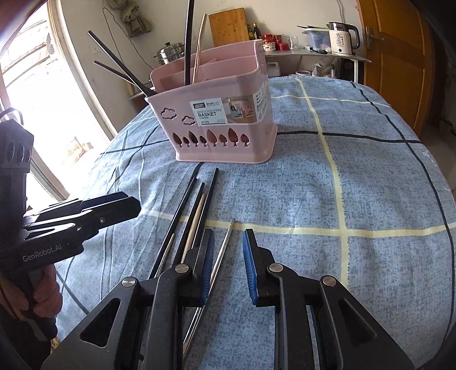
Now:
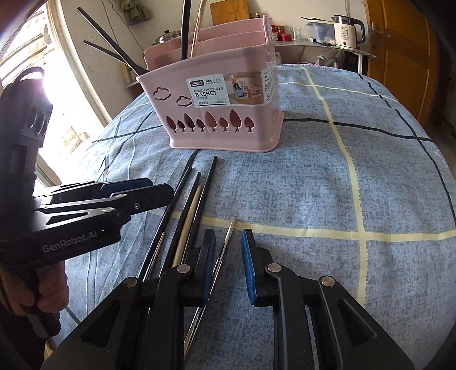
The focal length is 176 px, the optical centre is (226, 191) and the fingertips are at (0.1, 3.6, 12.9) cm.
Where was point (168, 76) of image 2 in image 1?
[174, 98]
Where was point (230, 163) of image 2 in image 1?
[229, 174]
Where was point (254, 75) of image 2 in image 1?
[247, 98]
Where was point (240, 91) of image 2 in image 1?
[236, 112]
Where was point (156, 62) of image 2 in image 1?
[162, 83]
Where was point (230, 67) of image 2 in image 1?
[226, 92]
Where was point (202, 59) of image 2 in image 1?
[203, 85]
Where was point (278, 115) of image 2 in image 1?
[272, 129]
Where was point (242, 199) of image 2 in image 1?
[239, 204]
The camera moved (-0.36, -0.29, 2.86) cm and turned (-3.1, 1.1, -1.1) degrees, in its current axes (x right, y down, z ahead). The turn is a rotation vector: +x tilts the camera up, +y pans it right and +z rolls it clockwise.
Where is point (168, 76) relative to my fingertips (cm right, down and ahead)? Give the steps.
In image 1: (174, 98)
Lens distortion: too large to triangulate
Depth by eye ≈ 13.9 cm
Right of the camera ≈ -5.7 cm
Down from the camera ≈ -11.4 cm
Offset = (right, down, depth) - fingertips = (-5.7, -11.4, 13.9) - (0.1, 3.6, 12.9) = (-5.8, -15.0, 1.0) cm
Between the fingers? no
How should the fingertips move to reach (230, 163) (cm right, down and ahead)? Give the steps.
In image 1: (229, 174)
Lens distortion: small
Without the rotation = (229, 174) rotated by (3.1, -1.1, 1.1) degrees = (226, 164)
Shift in x = 226 - 230 = -4 px, too small to triangulate
Depth by eye ≈ 17.8 cm
Right of the camera = (x - centre x) × depth / focal length = (230 - 226) × 17.8 / 176 = 0.4 cm
Down from the camera = (y - centre y) × depth / focal length = (163 - 191) × 17.8 / 176 = -2.8 cm
Offset = (right, down, depth) - fingertips = (0.4, -2.8, 17.8) - (0.1, 3.6, 12.9) = (0.3, -6.4, 4.9) cm
Between the fingers? no
